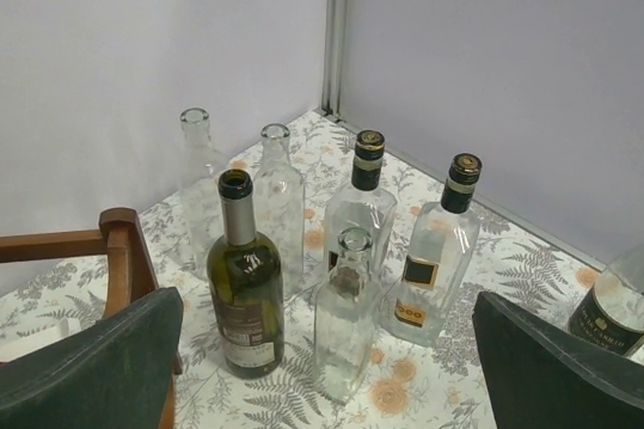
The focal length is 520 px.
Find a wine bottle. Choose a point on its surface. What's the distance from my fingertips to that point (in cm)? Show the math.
Where the fingertips would meet: at (329, 299), depth ~ 14.9 cm
Wine bottle: at (244, 262), depth ~ 48.2 cm
Ahead = object depth - fingertip depth = 48.2 - 14.9 = 33.3 cm
Right of the fingertips ~ -8.5 cm
Down from the fingertips ~ 0.7 cm
Straight-line distance = sqrt(ahead**2 + right**2 + down**2) = sqrt(33.3**2 + (-8.5)**2 + 0.7**2) = 34.4 cm
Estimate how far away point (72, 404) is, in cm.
8.5
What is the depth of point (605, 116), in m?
0.712
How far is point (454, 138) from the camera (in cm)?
90.1
